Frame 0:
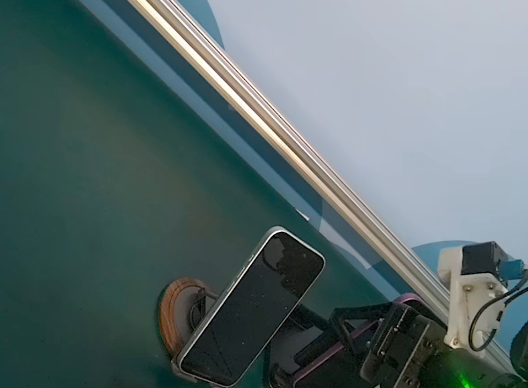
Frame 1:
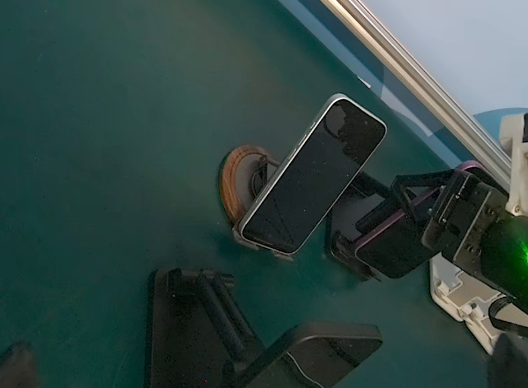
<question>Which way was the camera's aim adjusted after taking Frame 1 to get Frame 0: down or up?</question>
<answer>up</answer>
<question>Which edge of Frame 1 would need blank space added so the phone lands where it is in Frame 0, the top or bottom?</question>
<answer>top</answer>
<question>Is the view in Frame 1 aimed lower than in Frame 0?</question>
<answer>yes</answer>
